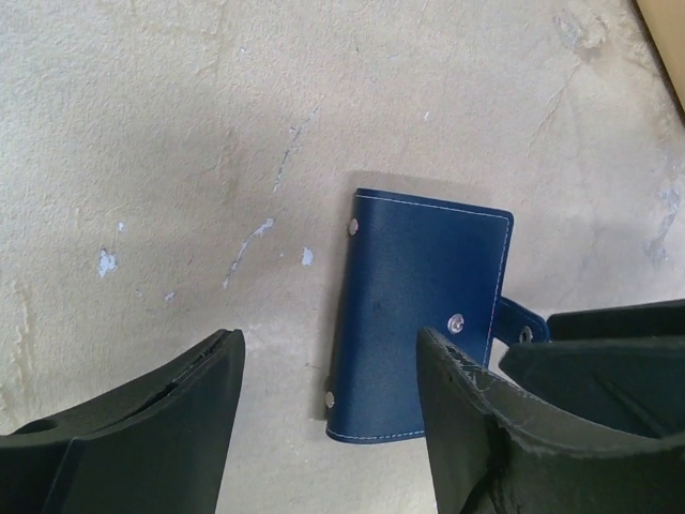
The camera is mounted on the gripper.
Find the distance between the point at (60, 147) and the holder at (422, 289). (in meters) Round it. 0.14 m
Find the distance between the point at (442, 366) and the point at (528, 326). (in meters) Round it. 0.11 m
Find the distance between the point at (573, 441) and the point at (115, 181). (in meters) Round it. 0.14 m
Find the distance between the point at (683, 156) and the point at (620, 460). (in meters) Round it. 0.36 m
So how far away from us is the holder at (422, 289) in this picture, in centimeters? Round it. 19 cm
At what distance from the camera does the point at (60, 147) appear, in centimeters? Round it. 14 cm
